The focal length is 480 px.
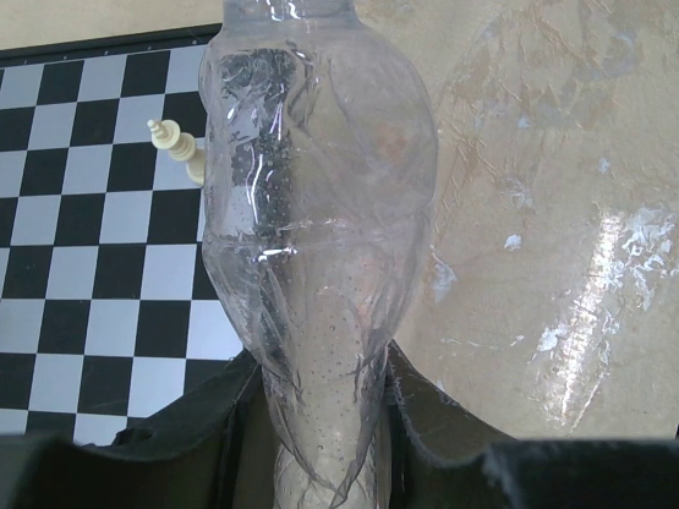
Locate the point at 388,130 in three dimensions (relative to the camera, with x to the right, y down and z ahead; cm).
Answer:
(0.9, -2.2, 8.3)

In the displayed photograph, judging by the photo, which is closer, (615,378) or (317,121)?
(317,121)

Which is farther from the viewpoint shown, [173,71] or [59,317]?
[173,71]

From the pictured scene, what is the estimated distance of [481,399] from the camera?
0.865 ft

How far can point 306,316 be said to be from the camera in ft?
0.27

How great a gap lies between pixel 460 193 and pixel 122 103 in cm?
24.2

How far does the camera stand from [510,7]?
312mm

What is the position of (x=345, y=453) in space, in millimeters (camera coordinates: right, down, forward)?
(1, 38, 91)

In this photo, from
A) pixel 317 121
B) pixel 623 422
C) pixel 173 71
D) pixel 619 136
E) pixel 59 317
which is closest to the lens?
pixel 317 121

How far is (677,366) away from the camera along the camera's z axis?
245 mm

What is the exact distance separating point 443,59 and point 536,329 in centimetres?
18.4

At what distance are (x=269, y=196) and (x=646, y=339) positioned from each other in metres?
0.26

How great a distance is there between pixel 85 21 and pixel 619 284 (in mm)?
439

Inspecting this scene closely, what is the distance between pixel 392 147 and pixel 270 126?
0.02 m

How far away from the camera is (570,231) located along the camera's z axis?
0.27 metres

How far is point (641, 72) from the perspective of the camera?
0.28 m

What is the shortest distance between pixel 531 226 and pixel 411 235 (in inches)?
8.41

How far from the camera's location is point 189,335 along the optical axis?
289mm

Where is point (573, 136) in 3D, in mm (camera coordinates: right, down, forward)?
(142, -72, 284)

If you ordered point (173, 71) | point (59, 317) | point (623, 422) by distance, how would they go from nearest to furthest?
1. point (623, 422)
2. point (59, 317)
3. point (173, 71)

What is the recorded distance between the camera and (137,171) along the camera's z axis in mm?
323

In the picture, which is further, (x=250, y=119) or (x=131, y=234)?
(x=131, y=234)

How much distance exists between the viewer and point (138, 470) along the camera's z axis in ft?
0.14
